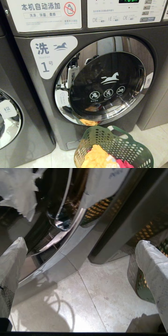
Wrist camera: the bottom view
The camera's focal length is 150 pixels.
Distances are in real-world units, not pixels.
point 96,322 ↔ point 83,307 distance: 3.2 inches.
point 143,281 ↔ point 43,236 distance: 18.9 inches.
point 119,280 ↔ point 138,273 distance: 3.9 inches.
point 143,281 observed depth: 24.8 inches.
